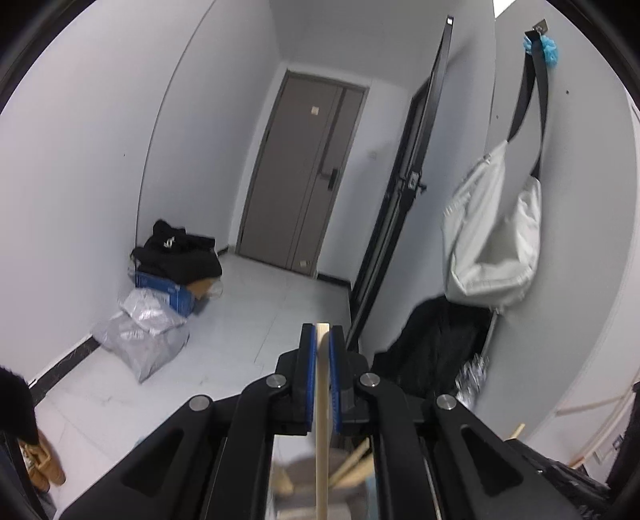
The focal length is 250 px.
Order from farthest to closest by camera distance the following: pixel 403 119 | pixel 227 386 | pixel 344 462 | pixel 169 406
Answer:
1. pixel 403 119
2. pixel 227 386
3. pixel 169 406
4. pixel 344 462

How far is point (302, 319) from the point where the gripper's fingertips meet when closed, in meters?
1.572

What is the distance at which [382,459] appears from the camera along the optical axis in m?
0.051

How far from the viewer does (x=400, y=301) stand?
99.6 centimetres

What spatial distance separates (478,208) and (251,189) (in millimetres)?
2256

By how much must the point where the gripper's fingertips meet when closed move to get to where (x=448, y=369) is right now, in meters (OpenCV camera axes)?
(0.231, 0.137, 0.242)

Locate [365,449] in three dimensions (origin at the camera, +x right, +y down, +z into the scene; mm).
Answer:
(51, 193, 217)

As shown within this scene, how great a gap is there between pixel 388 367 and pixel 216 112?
1.696 m

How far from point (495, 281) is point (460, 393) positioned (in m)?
0.224

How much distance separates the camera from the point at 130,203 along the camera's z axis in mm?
835

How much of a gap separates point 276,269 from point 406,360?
79.88 inches

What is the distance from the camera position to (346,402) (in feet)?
0.247

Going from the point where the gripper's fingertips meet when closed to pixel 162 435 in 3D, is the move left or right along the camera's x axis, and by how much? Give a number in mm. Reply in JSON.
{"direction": "left", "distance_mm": 50}

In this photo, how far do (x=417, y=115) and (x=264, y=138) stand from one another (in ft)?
4.642

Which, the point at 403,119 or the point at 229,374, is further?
the point at 403,119

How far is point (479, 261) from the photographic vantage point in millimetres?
352

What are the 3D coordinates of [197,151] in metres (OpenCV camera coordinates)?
(-0.754, -0.758, 1.256)

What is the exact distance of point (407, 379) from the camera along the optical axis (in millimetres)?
431

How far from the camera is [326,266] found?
2479mm

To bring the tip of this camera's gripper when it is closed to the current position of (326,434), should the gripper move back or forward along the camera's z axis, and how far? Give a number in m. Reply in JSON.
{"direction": "back", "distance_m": 0.032}

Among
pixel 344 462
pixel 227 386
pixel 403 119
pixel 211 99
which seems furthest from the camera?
pixel 403 119

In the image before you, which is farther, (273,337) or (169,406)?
(273,337)

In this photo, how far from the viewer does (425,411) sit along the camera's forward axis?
0.070m

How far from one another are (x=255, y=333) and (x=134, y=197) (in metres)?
0.969

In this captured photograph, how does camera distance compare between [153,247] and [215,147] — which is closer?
[153,247]

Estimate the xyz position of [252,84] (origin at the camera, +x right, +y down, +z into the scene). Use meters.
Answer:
(-0.549, -1.561, 1.536)

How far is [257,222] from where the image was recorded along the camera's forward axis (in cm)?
237.2
